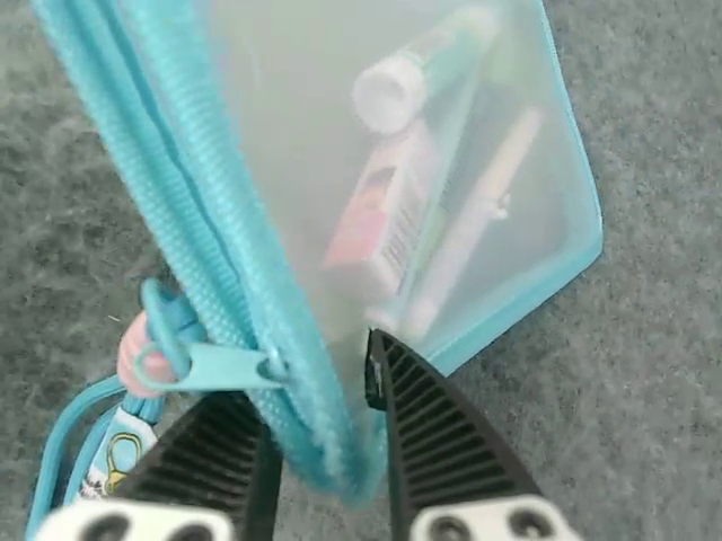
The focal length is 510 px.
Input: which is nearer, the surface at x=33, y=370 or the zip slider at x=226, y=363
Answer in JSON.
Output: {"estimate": "zip slider at x=226, y=363"}
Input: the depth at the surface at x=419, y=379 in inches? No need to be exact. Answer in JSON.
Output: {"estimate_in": 4}
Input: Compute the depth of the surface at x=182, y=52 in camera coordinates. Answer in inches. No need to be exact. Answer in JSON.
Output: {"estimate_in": 3}
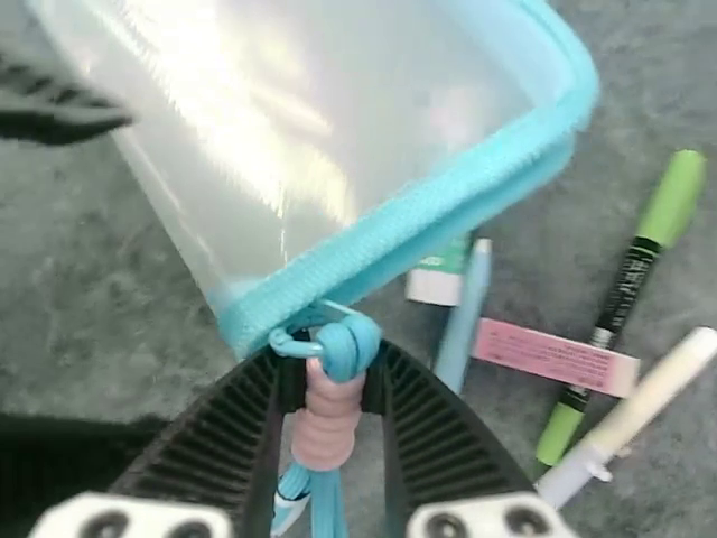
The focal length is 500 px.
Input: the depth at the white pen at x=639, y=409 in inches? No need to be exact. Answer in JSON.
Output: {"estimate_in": 8}
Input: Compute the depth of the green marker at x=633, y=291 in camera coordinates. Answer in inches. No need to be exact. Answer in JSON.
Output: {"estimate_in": 8}
